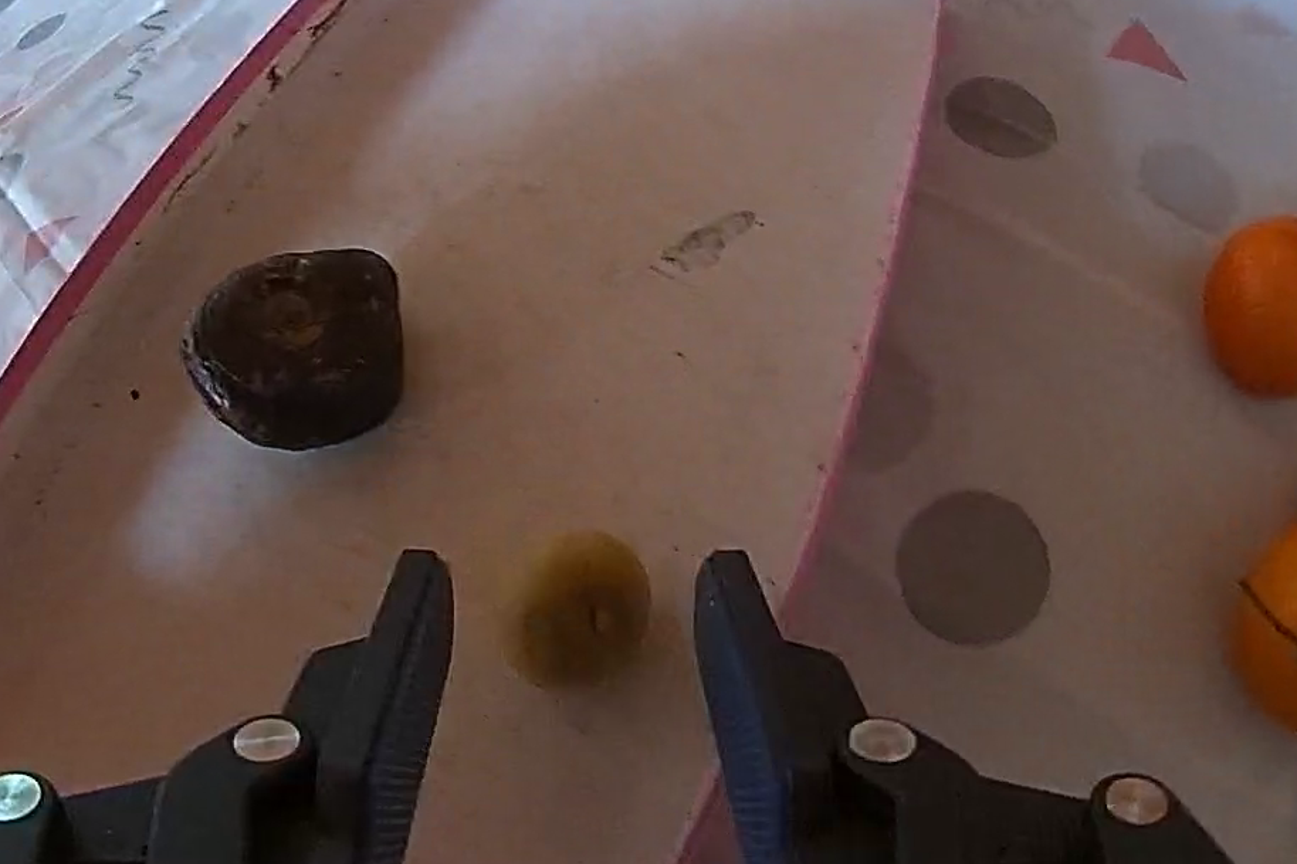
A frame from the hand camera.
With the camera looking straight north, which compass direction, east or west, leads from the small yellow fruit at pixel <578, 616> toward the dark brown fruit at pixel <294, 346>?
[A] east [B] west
B
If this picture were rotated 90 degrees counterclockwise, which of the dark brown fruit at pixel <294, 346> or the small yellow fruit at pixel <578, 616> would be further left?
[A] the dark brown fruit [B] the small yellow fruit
A
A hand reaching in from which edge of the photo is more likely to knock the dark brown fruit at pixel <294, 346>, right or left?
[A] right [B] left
B
